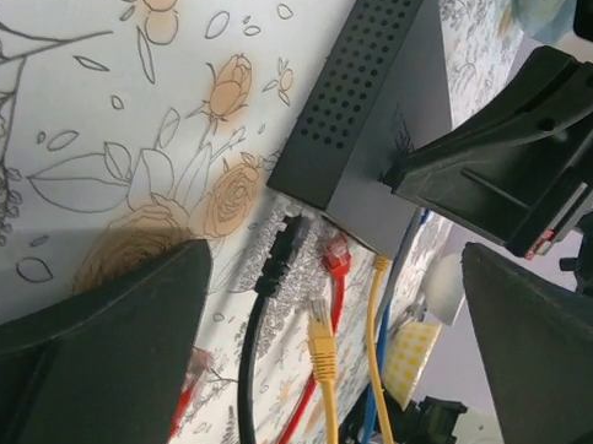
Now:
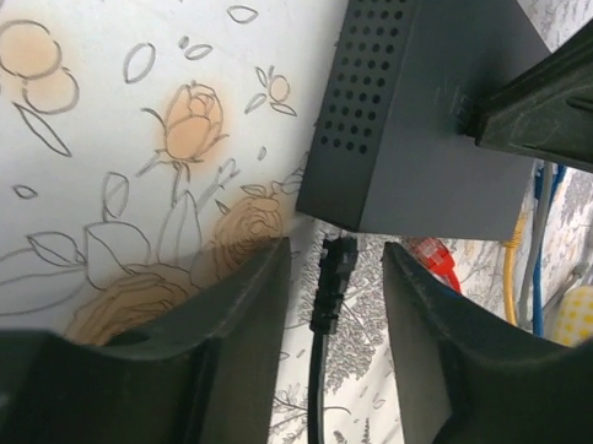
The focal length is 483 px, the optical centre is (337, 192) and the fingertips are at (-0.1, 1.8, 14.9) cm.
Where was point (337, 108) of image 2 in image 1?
[320, 108]
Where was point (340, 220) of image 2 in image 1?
[310, 199]
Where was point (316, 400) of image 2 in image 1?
[249, 358]
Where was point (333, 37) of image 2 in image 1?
[326, 51]
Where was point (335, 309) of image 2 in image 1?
[281, 277]
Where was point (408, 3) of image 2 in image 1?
[394, 41]
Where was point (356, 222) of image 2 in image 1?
[324, 204]
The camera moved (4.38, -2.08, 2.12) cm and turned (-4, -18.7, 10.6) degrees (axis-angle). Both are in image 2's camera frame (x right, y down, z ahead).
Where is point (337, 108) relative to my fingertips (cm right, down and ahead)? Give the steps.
Match in image 1: (320, 108)
Lens distortion: small
With the camera's turn undone = (320, 108) rotated by (4, 18.7, -10.6) degrees = (462, 58)
Disparity in x = 462 - 337 = 125 px
Pixels from centre = 462 - 337 = 125 px
Depth = (focal length * move right - pixels from centre * move ahead) / disparity = (483 * 4.38 - 125 * 2.12) / 125 = (2115.54 - 265) / 125 = 1850.54 / 125 = 14.8 cm
Right of the camera = (x - centre x) * depth / focal length = (337 - 337) * 14.8 / 483 = 0.0 cm
Down from the camera = (y - centre y) * depth / focal length = (108 - 192) * 14.8 / 483 = -2.6 cm
Offset = (right, down, depth) - fingertips = (0.0, -2.6, 14.8) - (-0.1, 1.8, 14.9) = (0.1, -4.4, -0.1) cm
Would closing now pinch that exact spot? no
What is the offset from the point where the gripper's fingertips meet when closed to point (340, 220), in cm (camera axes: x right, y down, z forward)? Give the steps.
Match in image 1: (310, 199)
Lens distortion: small
With the camera's turn undone = (310, 199) rotated by (4, 18.7, -10.6) degrees = (469, 155)
Disparity in x = 469 - 340 = 129 px
Pixels from centre = 469 - 337 = 132 px
Depth = (focal length * move right - pixels from centre * move ahead) / disparity = (483 * 4.38 - 132 * 2.12) / 129 = (2115.54 - 279.84) / 129 = 1835.7 / 129 = 14.2 cm
Right of the camera = (x - centre x) * depth / focal length = (340 - 337) * 14.2 / 483 = 0.1 cm
Down from the camera = (y - centre y) * depth / focal length = (220 - 192) * 14.2 / 483 = 0.8 cm
Offset = (right, down, depth) - fingertips = (0.1, 0.8, 14.2) - (-0.1, 1.8, 14.9) = (0.2, -1.0, -0.7) cm
Would closing now pinch that exact spot? maybe
